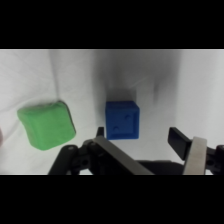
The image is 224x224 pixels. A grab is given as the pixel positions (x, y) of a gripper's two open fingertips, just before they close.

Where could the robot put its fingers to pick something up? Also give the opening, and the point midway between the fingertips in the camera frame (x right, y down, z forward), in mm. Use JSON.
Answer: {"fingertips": [[100, 120], [141, 117]], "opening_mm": 74, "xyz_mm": [16, 9, 216]}

